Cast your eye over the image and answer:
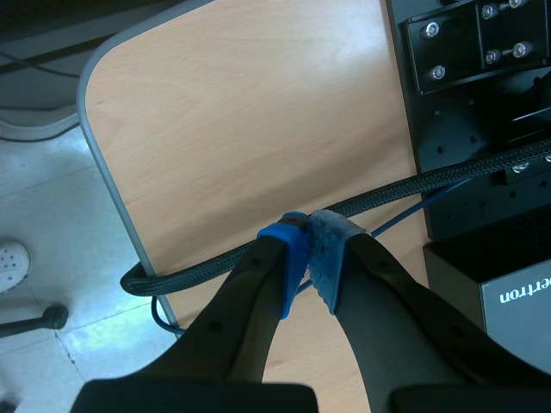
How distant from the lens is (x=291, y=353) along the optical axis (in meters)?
0.32

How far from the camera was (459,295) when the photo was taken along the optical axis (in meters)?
0.26

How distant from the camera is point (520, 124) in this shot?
273 millimetres

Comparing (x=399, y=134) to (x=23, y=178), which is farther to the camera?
(x=23, y=178)

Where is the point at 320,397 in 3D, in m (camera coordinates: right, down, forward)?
(0.042, 0.184, 0.334)

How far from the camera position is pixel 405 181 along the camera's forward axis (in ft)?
0.81

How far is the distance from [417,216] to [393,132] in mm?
78

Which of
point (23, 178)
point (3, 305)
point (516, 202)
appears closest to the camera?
point (516, 202)

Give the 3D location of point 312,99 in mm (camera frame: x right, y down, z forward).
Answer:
(26, -86, 256)

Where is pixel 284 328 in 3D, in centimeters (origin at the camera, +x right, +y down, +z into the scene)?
(0.6, 10.4, 30.6)

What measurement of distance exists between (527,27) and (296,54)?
14.7cm

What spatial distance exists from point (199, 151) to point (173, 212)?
5.3 cm

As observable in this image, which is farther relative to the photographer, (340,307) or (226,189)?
(226,189)

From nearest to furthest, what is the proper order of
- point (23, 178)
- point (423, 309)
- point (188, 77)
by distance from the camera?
1. point (423, 309)
2. point (188, 77)
3. point (23, 178)

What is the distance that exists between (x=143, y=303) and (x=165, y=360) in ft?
3.50

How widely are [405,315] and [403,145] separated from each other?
9.01 inches

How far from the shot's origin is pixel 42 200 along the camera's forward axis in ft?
2.97

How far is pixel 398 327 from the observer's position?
76 millimetres

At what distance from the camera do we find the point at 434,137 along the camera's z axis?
0.888 feet

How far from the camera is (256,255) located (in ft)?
0.32

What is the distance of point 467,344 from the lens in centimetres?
6.3

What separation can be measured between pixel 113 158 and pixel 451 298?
0.944 ft

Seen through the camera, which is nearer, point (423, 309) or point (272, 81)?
point (423, 309)
